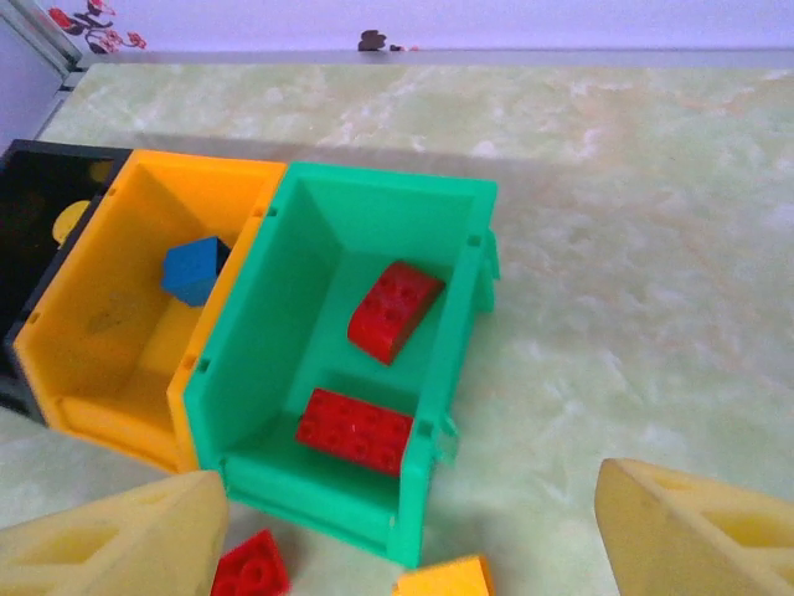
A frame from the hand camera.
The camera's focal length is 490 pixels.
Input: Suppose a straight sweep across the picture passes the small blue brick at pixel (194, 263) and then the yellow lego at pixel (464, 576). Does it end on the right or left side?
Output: Right.
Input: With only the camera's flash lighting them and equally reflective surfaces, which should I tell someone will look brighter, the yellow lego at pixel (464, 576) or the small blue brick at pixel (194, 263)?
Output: The yellow lego.
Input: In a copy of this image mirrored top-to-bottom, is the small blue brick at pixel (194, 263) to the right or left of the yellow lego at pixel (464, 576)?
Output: Left.
